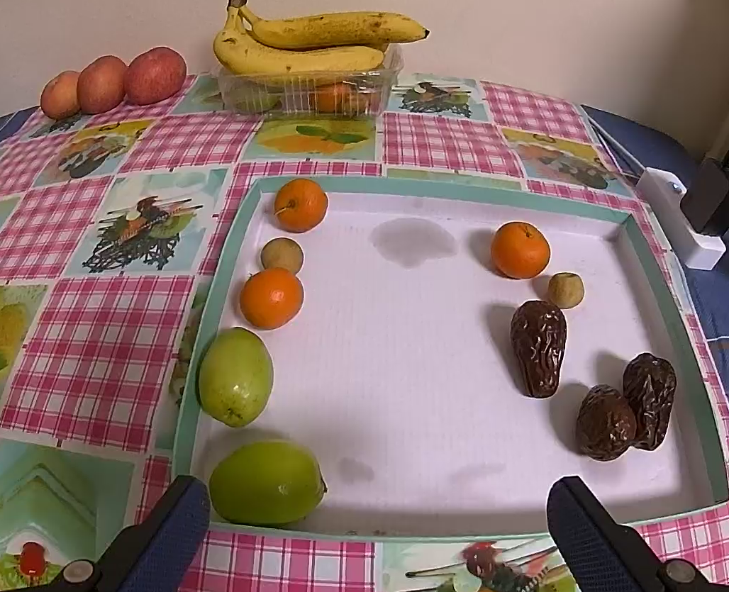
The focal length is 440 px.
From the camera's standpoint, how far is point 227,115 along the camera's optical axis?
42.5cm

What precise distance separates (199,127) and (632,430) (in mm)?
440

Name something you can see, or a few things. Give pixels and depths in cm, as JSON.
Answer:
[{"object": "bananas", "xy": [307, 43], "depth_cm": 39.4}, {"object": "whole tray", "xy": [640, 242], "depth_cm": 28.2}, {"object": "punnet", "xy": [307, 89], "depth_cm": 38.0}, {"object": "counter", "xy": [94, 355], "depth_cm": 23.4}]

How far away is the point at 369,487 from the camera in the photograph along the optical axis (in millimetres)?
192

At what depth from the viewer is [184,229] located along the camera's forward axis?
30.7 centimetres

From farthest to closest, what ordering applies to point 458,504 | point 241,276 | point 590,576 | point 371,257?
point 371,257
point 241,276
point 458,504
point 590,576

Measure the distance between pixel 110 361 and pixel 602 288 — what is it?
33.2 centimetres

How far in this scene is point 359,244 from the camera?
0.956 ft

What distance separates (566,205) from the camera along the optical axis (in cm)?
30.1

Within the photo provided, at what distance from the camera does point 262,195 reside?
30.2 centimetres

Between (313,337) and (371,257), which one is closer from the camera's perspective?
(313,337)

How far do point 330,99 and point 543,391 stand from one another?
32.5 cm

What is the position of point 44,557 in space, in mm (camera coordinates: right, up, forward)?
(-172, -128, 151)

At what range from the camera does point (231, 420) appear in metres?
0.190

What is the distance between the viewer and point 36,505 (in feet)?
0.555

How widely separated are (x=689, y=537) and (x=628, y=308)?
16.2 cm

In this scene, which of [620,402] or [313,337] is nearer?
[620,402]

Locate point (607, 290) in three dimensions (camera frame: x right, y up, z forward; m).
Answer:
(0.173, 0.009, 0.278)
